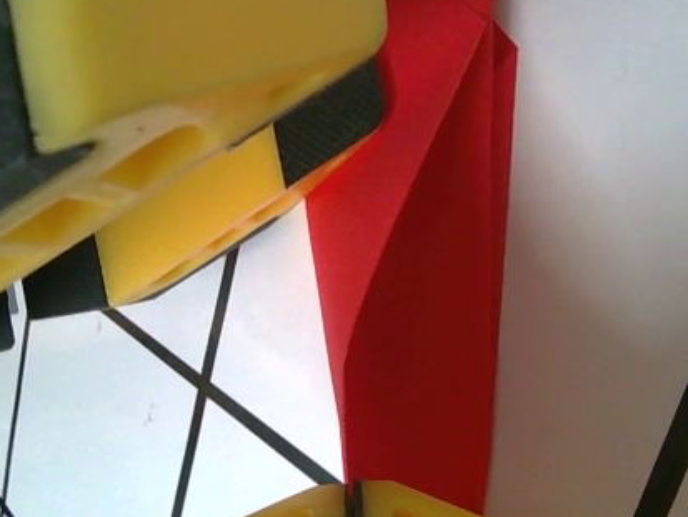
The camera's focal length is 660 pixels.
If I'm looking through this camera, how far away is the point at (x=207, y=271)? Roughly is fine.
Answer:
Its depth is about 16 centimetres.
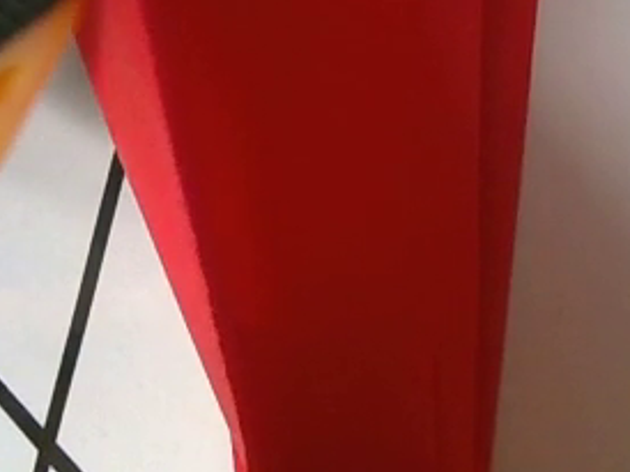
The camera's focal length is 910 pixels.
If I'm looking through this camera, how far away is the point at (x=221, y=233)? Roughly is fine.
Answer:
Its depth is about 9 centimetres.
